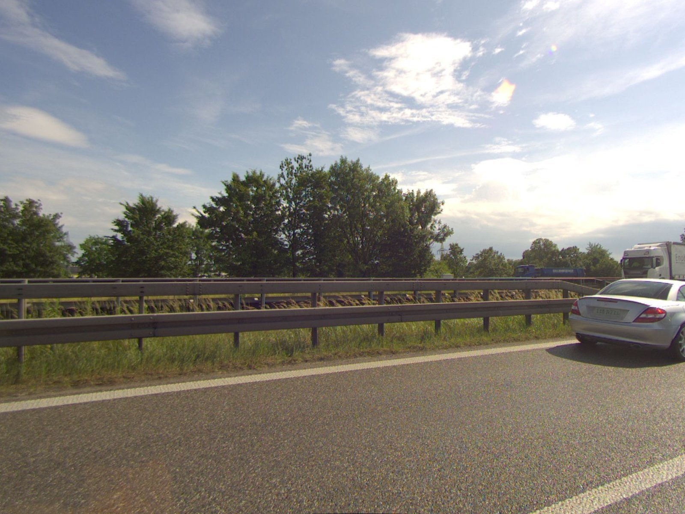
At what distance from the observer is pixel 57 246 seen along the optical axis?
3755cm

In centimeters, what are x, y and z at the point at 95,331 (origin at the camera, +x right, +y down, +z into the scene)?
(-312, 90, 546)

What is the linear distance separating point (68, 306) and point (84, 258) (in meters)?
81.7

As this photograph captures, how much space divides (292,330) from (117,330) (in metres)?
2.82

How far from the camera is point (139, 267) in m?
37.4

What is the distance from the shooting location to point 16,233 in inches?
1375

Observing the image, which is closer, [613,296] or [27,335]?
[27,335]

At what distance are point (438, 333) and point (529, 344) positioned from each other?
5.44ft

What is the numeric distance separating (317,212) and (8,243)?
24608 mm

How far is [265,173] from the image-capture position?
1285 inches

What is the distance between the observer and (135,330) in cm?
566

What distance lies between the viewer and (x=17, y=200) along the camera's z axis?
36.2 metres

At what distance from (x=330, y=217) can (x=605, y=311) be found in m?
27.2

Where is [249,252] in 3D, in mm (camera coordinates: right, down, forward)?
(-6834, -363, 31261)

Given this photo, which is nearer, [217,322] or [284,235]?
[217,322]

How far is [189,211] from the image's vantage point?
104 ft

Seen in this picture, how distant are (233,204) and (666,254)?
35.2 metres

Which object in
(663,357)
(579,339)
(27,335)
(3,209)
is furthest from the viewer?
(3,209)

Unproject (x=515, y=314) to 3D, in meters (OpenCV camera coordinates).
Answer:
(4.23, 1.35, 10.12)

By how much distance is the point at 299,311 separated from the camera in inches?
265

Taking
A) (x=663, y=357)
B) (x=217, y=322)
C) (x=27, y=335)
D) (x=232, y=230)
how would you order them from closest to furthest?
(x=27, y=335)
(x=217, y=322)
(x=663, y=357)
(x=232, y=230)

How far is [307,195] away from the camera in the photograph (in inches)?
1275

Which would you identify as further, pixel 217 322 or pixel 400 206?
pixel 400 206
